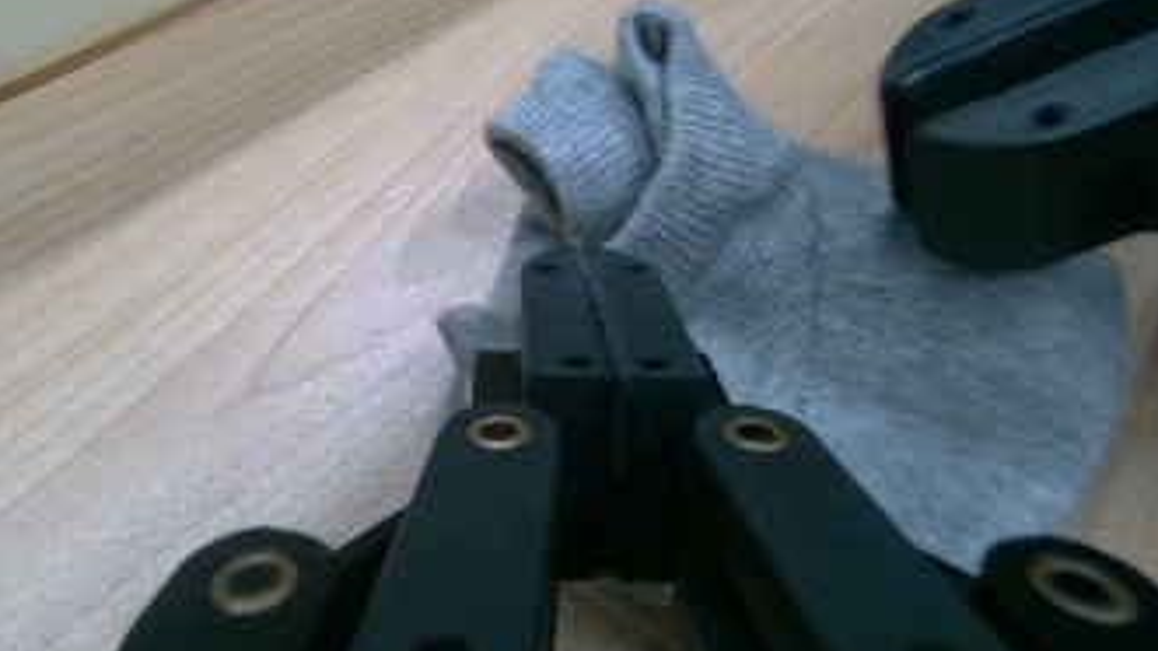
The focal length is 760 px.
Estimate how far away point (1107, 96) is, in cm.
7.2
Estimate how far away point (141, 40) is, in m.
0.163
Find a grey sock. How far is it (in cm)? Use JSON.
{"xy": [830, 285], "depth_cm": 10.8}
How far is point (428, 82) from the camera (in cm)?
16.3
